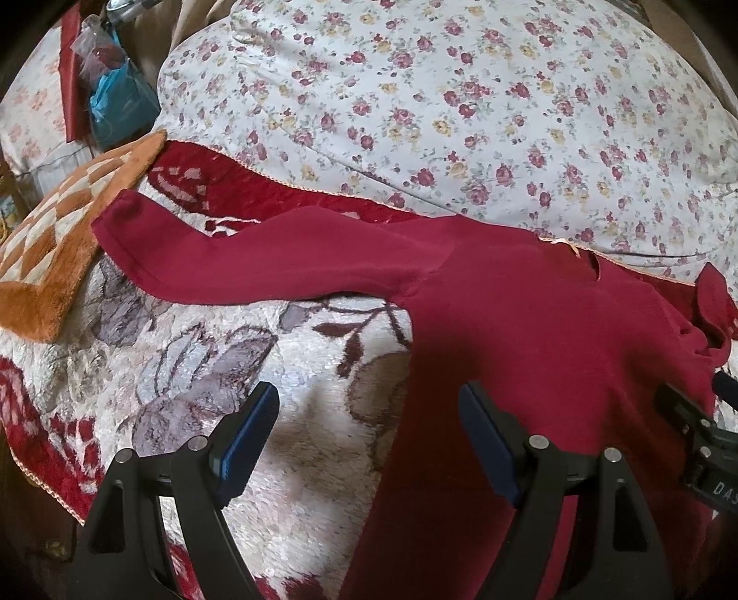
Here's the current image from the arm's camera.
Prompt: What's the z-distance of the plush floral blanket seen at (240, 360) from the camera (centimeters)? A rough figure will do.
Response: Around 18 cm.

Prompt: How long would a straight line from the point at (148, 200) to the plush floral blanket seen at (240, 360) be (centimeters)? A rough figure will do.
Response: It comes to 27 cm.

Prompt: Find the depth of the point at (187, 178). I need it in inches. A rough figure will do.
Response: That's 12 in.

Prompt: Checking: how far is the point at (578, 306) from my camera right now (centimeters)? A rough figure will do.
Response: Roughly 22 cm.

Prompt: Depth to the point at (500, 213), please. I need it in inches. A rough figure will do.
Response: Looks like 14 in.

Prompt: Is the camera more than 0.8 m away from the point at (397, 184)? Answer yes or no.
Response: no

